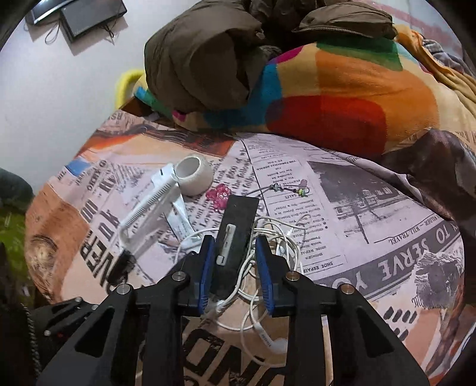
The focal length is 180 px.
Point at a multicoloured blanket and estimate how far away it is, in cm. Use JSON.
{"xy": [342, 98], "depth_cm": 17.7}
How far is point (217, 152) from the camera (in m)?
0.21
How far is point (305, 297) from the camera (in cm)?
6.2
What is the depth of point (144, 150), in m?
0.27
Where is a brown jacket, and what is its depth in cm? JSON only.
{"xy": [214, 56], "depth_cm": 14.6}
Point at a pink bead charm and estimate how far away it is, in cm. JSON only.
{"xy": [219, 196], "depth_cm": 17.2}
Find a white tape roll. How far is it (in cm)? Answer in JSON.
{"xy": [193, 175], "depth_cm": 16.3}
